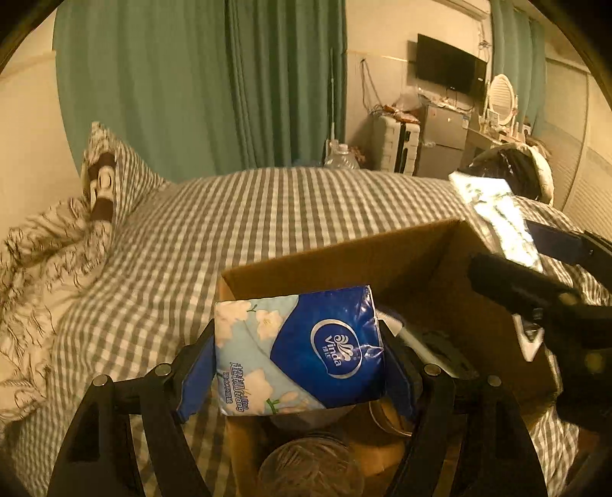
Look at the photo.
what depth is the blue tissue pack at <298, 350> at About 4 inches.
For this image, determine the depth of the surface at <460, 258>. 7 inches from the camera.
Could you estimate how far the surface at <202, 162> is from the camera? I'd say 49 inches.
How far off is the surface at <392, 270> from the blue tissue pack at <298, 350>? It comes to 6 inches.
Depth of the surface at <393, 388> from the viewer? Estimated at 3 inches.
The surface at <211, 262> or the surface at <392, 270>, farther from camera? That would be the surface at <211, 262>.
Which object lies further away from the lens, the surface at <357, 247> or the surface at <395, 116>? I think the surface at <395, 116>.
